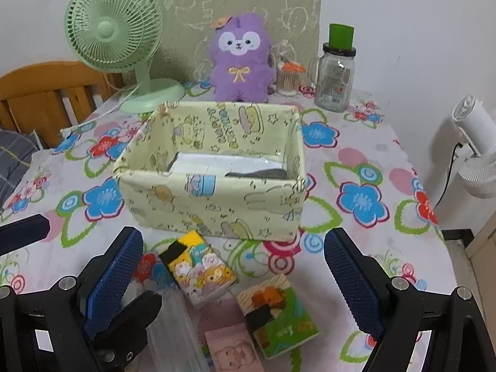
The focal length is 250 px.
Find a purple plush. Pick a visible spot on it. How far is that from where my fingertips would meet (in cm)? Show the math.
Where the fingertips would meet: pixel (235, 231), depth ≈ 12.9 cm
Purple plush: pixel (241, 63), depth ≈ 50.5 cm
Ahead = object depth - fingertip depth = 50.5 - 12.9 = 37.6 cm
Right of the fingertips ≈ 1.7 cm
Down from the fingertips ≈ -24.3 cm
Distance = √(ahead² + right² + down²) = √(37.6² + 1.7² + (-24.3)²) = 44.8 cm
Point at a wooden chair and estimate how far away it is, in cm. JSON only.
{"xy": [41, 98], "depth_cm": 74.0}
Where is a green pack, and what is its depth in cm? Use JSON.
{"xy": [278, 316], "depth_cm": 19.0}
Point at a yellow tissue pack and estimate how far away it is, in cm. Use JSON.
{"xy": [200, 269], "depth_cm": 23.2}
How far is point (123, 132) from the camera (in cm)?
48.8
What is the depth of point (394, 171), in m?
0.361
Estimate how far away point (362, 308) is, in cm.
7.0
